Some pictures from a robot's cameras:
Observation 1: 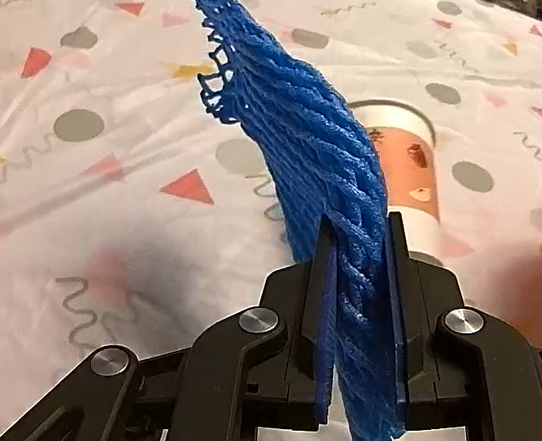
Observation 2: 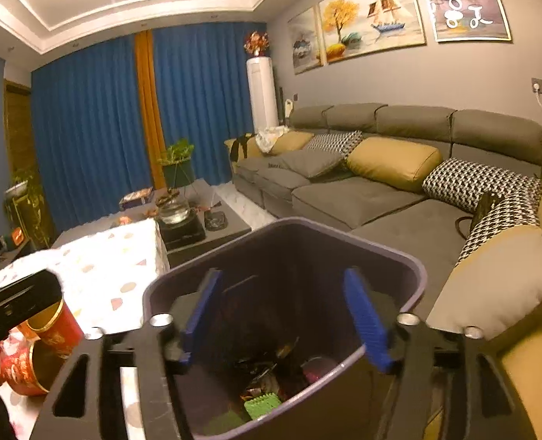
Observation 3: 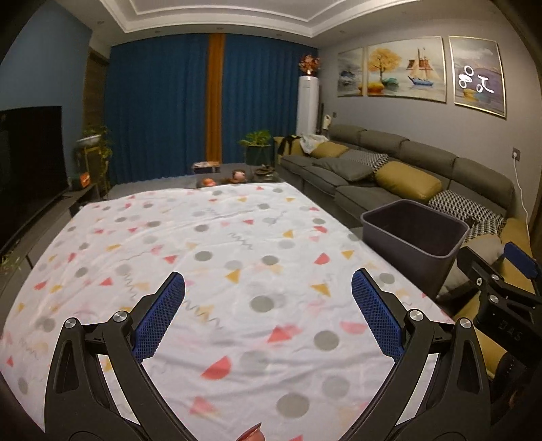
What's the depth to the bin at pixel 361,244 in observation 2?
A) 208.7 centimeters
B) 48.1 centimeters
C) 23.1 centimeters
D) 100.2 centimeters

C) 23.1 centimeters

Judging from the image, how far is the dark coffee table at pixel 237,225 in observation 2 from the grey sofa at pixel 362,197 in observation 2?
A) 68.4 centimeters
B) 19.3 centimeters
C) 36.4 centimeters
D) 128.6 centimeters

A) 68.4 centimeters

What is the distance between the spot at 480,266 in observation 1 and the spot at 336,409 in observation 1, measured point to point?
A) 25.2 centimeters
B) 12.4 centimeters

B) 12.4 centimeters

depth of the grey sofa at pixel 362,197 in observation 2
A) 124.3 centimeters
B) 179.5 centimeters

A) 124.3 centimeters

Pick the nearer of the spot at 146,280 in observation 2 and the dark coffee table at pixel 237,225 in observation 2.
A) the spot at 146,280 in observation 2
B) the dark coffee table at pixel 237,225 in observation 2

A) the spot at 146,280 in observation 2

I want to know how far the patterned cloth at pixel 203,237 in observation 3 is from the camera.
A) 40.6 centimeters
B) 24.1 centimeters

A) 40.6 centimeters

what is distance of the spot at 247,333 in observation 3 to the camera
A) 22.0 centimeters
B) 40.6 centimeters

A) 22.0 centimeters

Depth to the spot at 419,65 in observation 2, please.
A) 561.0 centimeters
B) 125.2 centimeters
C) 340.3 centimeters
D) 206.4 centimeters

B) 125.2 centimeters

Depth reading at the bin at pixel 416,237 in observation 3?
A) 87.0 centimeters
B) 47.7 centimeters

B) 47.7 centimeters

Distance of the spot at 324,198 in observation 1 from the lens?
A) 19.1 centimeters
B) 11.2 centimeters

B) 11.2 centimeters

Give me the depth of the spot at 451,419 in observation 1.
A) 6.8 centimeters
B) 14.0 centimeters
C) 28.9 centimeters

A) 6.8 centimeters

